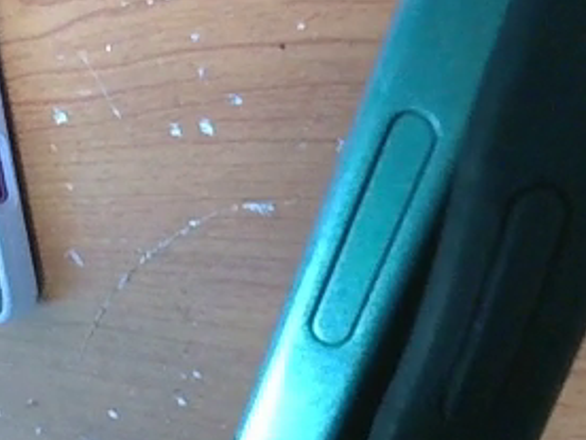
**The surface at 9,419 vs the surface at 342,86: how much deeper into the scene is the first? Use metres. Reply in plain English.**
My estimate is 0.169 m.

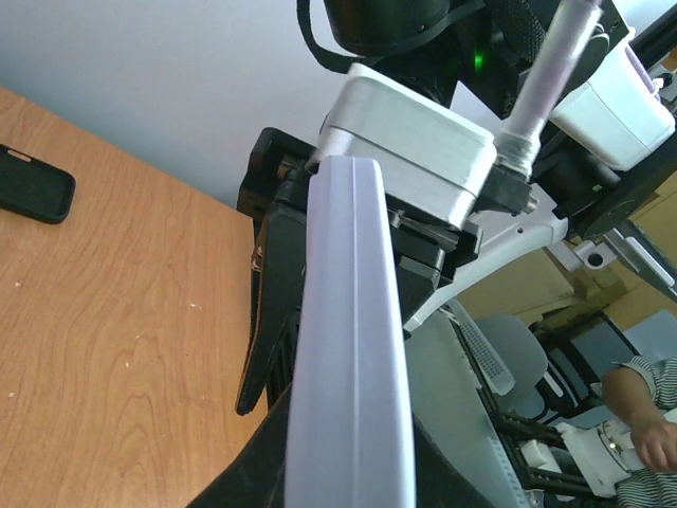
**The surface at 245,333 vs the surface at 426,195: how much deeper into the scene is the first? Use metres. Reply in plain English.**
My estimate is 0.375 m.

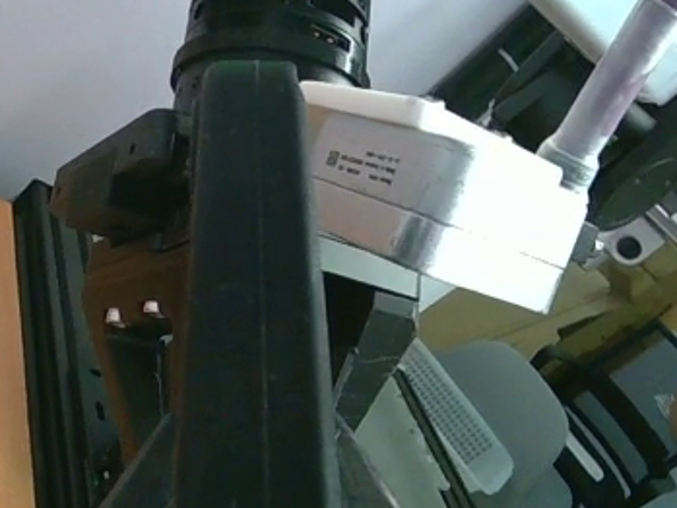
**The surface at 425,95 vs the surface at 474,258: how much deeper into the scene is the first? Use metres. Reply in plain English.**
My estimate is 0.655 m.

